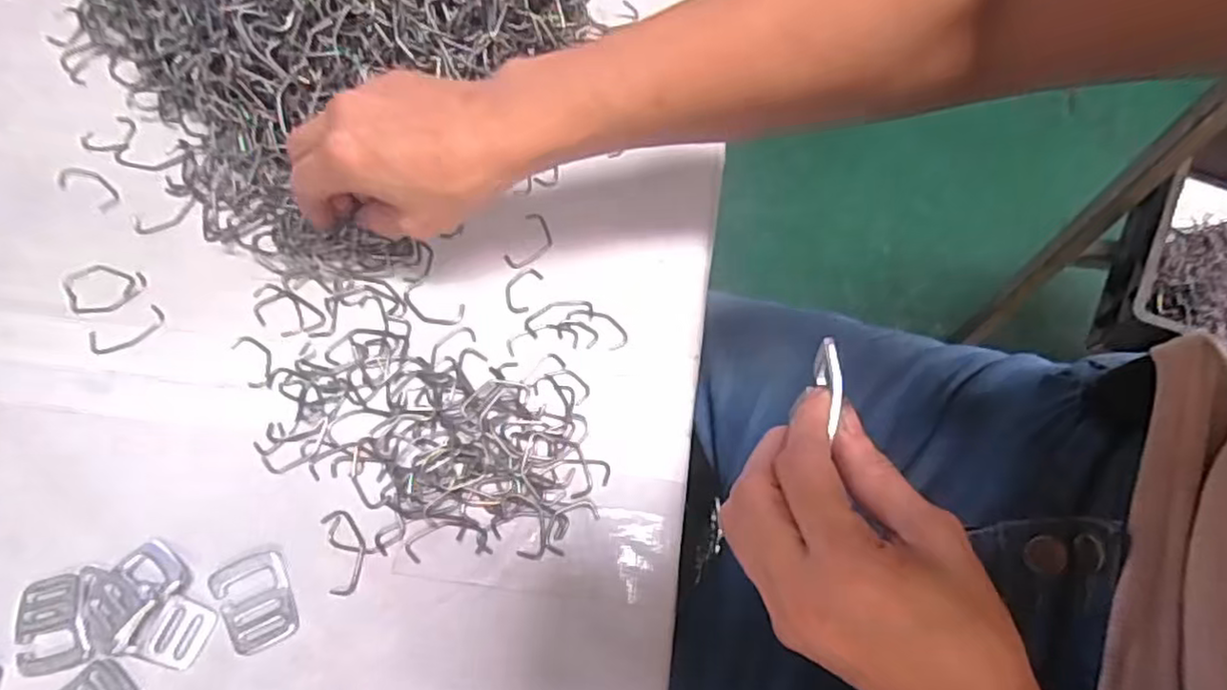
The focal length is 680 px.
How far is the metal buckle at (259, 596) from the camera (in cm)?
32.7
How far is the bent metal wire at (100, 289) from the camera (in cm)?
37.2
